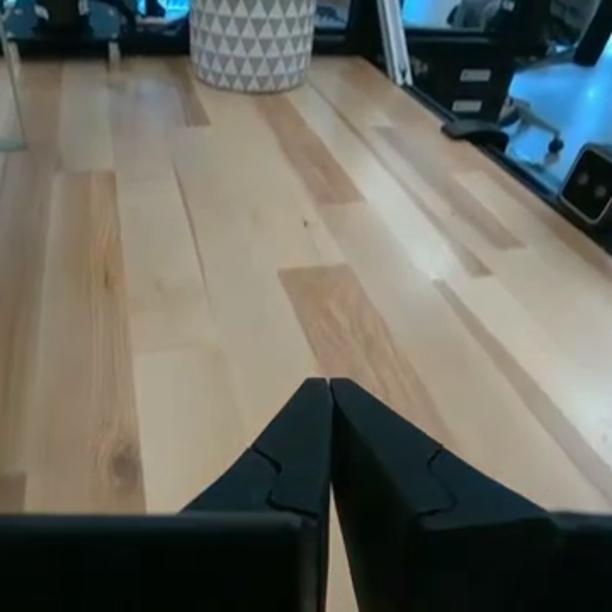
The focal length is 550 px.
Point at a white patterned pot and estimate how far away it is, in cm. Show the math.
Pixel: (252, 34)
Edges: (191, 45), (310, 45)
Span in pixels = 310 - 191 = 119 px
Physical span ≈ 12.5 cm
Depth = focal length · physical span / span in pixels = 550 · 12.5 / 119 = 57.8 cm
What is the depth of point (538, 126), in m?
2.841
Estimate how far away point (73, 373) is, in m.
0.258
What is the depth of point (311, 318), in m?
0.301
